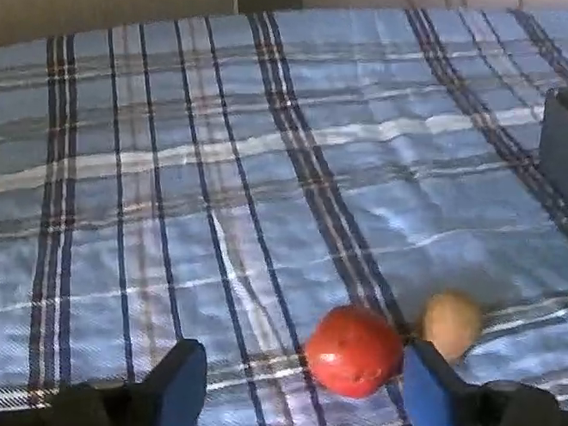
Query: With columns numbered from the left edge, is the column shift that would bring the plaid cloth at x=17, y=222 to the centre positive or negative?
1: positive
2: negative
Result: 1
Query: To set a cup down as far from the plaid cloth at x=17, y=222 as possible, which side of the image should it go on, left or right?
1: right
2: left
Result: 1
